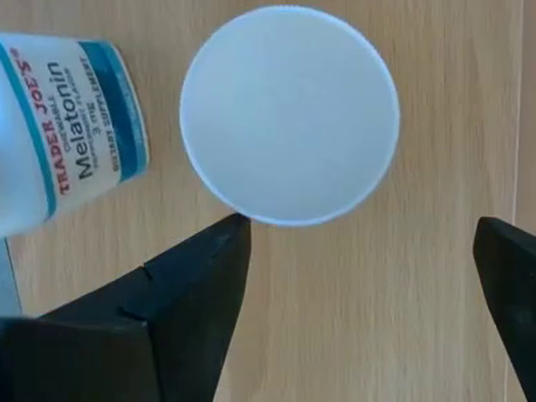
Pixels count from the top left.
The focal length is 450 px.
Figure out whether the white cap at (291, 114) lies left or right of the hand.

left

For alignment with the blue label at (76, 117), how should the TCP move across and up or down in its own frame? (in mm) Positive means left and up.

+80, +24

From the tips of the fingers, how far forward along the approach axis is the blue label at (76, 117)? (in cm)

2.4

